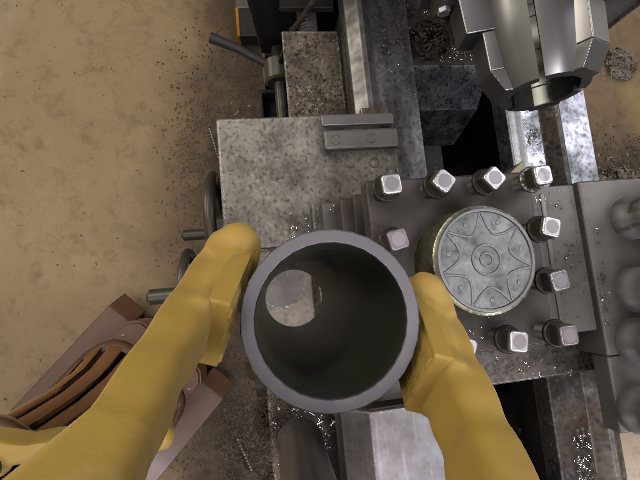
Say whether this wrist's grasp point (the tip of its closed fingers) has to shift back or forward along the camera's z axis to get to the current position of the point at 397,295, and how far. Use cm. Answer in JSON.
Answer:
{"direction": "back", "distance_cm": 2.2}

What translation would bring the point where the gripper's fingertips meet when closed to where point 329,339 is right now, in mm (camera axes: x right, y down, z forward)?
(3, 32, 54)

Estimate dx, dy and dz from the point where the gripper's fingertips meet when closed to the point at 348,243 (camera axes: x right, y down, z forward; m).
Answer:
(0.006, -0.015, -0.027)

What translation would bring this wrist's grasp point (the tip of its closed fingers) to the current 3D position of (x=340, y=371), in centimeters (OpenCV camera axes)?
(0.5, 2.8, -0.4)

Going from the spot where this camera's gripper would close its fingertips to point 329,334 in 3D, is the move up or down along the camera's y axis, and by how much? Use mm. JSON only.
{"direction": "down", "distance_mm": 33}

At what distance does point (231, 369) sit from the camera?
1342 mm

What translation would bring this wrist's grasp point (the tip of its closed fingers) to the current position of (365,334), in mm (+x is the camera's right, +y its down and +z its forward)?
(15, 19, 10)

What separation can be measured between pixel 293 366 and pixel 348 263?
0.137ft

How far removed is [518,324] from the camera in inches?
13.21

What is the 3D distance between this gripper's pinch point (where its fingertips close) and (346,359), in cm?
2.9

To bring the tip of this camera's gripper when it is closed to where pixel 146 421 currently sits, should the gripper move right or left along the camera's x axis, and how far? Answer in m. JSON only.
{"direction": "left", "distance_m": 0.031}

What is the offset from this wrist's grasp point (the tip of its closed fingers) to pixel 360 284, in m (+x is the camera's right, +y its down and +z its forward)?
(0.014, 0.001, 0.019)

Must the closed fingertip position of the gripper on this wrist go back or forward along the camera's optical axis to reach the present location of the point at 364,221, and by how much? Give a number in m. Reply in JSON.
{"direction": "forward", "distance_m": 0.211}

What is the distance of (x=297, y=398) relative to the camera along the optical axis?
0.101 m

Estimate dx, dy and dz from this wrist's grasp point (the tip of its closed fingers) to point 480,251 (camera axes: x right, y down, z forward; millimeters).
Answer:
(122, -7, 163)

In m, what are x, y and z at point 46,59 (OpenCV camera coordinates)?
(-0.983, -0.649, 1.382)

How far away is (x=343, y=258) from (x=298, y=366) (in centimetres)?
4.2

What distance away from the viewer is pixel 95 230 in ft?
4.382

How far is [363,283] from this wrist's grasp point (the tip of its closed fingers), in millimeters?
20

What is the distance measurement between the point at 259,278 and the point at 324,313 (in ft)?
0.522
